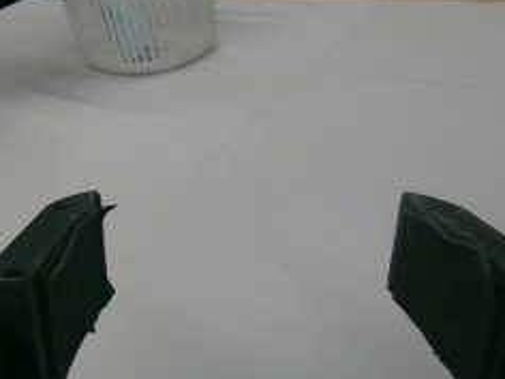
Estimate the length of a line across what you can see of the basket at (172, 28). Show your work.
Real span ≈ 11.6 cm
Edge pixels: (69, 14), (215, 14)
Apparent span = 215 - 69 = 146 px
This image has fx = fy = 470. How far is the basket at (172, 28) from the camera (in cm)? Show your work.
Depth = focal length × real span / apparent span = 470 × 11.6 / 146 = 37.3 cm
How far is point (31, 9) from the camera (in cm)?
59.7
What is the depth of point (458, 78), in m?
0.281
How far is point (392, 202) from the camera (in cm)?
21.1
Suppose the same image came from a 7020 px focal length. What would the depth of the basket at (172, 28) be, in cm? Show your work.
Depth = focal length × real span / apparent span = 7020 × 11.6 / 146 = 557.8 cm
